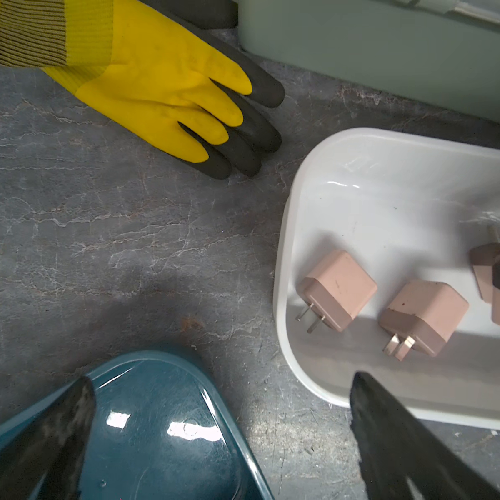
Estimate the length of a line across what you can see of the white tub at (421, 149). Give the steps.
Actual size ≈ 15.9 cm
Edges: (434, 421), (475, 145)
Size in the image = √((475 − 434)² + (421 − 145)²) = 279 px
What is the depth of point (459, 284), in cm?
23.7
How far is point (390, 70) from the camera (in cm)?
20.5
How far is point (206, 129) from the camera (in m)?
0.215
